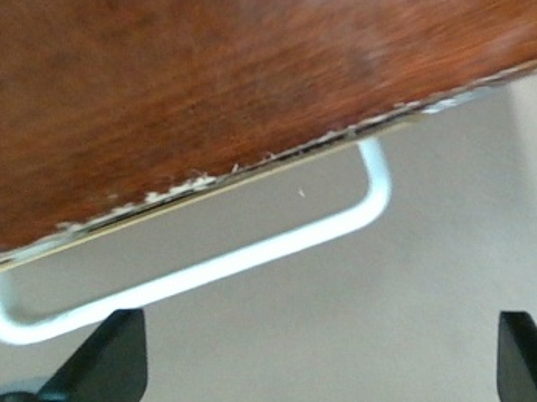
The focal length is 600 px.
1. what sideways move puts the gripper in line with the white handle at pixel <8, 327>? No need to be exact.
12 cm to the left
